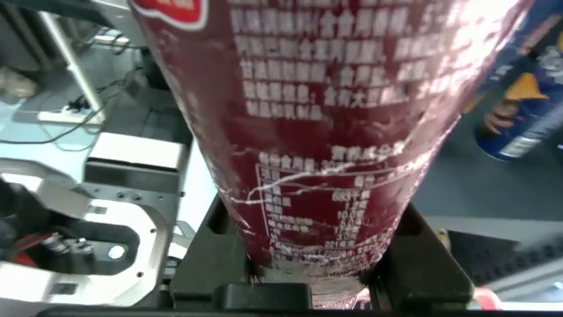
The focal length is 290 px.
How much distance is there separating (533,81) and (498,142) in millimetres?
82

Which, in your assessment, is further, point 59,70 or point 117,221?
point 59,70

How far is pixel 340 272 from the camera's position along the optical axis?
0.253 ft

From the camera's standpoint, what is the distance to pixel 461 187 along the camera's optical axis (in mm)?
333

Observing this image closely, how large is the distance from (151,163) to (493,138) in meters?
0.456

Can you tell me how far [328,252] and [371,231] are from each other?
0.037 feet

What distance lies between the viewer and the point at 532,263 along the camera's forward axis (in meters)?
0.411

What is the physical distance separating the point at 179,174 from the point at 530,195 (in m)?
0.455

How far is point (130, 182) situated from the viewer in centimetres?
41.8

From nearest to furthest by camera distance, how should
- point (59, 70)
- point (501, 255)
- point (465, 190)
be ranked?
point (465, 190), point (501, 255), point (59, 70)

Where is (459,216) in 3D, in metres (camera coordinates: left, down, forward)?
(-0.195, 0.065, 0.311)

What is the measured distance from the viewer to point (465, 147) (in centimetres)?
37.1

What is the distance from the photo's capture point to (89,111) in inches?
56.08

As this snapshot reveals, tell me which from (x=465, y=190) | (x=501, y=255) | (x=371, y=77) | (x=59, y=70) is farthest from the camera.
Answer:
(x=59, y=70)

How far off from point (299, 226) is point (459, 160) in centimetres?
36.8

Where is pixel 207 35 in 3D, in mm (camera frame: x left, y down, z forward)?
(9, -16, 37)

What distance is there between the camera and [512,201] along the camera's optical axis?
1.095ft

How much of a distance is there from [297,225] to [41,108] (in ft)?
6.089

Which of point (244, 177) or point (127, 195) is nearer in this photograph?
point (244, 177)

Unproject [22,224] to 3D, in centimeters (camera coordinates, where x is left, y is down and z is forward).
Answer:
(26.7, 7.2, 30.2)

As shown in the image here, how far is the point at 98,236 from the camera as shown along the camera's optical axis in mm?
370

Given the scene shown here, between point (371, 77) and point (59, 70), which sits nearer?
point (371, 77)

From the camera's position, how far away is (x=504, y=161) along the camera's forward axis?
0.369 m
